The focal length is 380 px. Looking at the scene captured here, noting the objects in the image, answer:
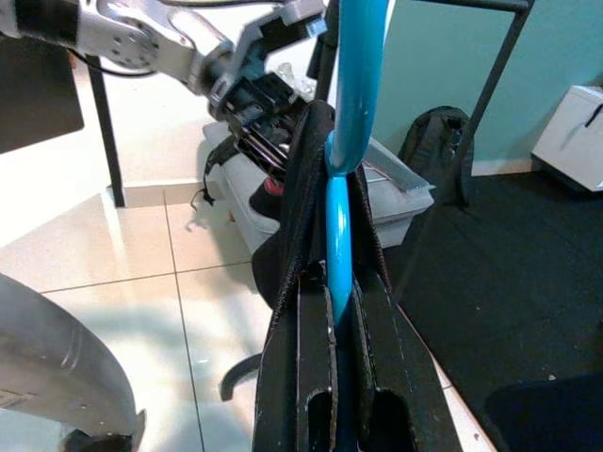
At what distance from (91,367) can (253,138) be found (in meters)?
0.346

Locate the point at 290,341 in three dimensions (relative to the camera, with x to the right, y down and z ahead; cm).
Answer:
(-0.2, 2.4, 7.4)

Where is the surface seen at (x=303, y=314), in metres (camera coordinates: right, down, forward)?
(0.001, 0.019, 0.075)

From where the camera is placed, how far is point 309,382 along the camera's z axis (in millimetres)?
63

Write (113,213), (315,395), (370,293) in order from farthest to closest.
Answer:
(113,213) → (370,293) → (315,395)

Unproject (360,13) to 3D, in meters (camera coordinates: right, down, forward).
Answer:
(0.010, -0.035, 0.063)

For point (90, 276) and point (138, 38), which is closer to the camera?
point (138, 38)

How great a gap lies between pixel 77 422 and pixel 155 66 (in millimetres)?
457

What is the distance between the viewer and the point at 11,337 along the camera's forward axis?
0.341m

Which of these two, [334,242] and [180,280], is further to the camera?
[180,280]

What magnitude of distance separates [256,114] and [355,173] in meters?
0.225

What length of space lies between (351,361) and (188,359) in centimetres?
101.2

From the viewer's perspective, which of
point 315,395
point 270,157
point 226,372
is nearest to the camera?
point 315,395

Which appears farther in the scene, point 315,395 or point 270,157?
point 270,157

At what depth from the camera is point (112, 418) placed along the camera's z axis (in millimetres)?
516

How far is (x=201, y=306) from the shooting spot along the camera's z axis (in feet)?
3.579

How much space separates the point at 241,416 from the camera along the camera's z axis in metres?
0.895

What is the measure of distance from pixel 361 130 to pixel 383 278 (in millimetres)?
40

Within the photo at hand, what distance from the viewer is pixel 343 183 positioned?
9.2 cm

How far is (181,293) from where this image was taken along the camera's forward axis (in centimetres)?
111.4

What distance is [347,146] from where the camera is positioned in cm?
7.8

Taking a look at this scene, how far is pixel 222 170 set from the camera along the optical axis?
3.468ft

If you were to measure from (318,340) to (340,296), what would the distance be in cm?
1.3
